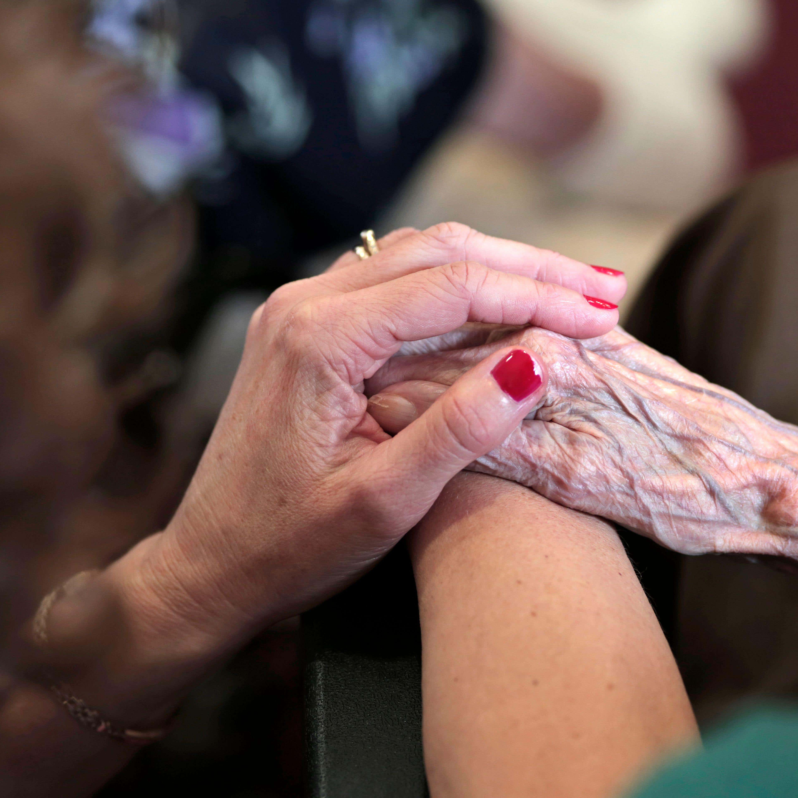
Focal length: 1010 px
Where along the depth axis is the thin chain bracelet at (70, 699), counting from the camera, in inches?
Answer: approx. 12.9 inches
